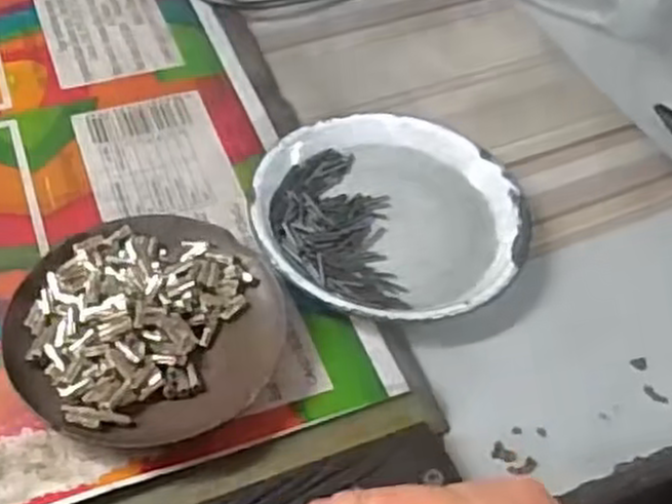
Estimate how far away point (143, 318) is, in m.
0.34
